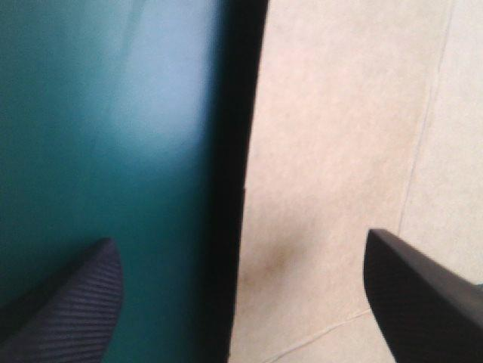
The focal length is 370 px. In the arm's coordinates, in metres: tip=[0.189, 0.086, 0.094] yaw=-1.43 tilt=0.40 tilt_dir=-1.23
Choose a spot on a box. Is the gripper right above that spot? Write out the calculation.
Box: pixel (339, 151)
Going straight down, the gripper lands at: (240, 257)
Offset right in the picture: about 0.044 m
Offset up in the picture: about 0.028 m
Picture right, in the arm's axes = (cos(yaw), sin(yaw)) = (cos(-1.43), sin(-1.43)) = (0.140, -0.990)
Picture up, in the arm's axes = (-sin(yaw), cos(yaw)) = (0.990, 0.140)
Move = offset right * picture right + offset up * picture up = 0.044 * (0.140, -0.990) + 0.028 * (0.990, 0.140) = (0.034, -0.040) m
New position = tip + move = (0.189, 0.086) + (0.034, -0.040) = (0.223, 0.046) m
Distance to move = sqrt(0.034^2 + (-0.040)^2) = 0.052 m
Lined up (within 0.02 m)? 0.052 >= 0.02, so no
